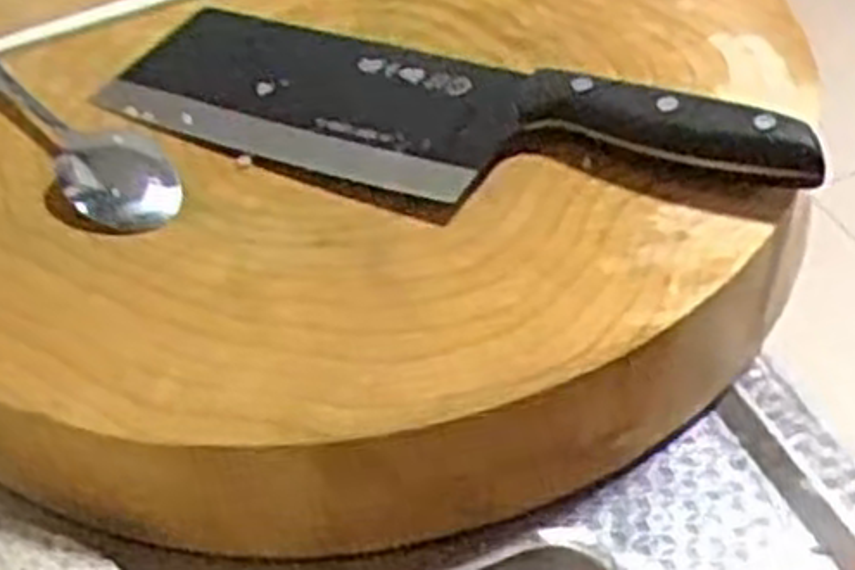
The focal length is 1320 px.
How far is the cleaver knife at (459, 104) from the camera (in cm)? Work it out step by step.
Opposite edges: (132, 65), (819, 187)
Real span parallel to the image plane ≈ 27.0 cm
Apparent span = √((819 − 132)² + (187 − 65)²) = 698 px
Distance from the camera = focal length × real span ÷ apparent span = 1320 × 27.0 ÷ 698 = 51.1 cm
